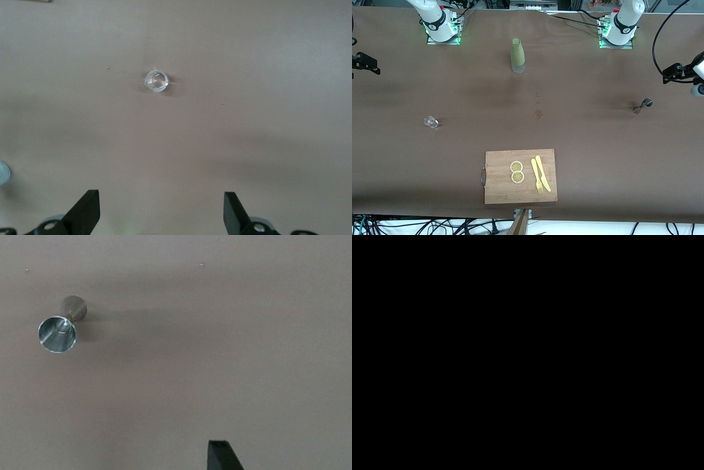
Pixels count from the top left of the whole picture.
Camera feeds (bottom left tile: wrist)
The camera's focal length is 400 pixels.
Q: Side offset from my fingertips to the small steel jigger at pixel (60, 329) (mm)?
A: left 60
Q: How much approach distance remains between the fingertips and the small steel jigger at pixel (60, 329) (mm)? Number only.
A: 332
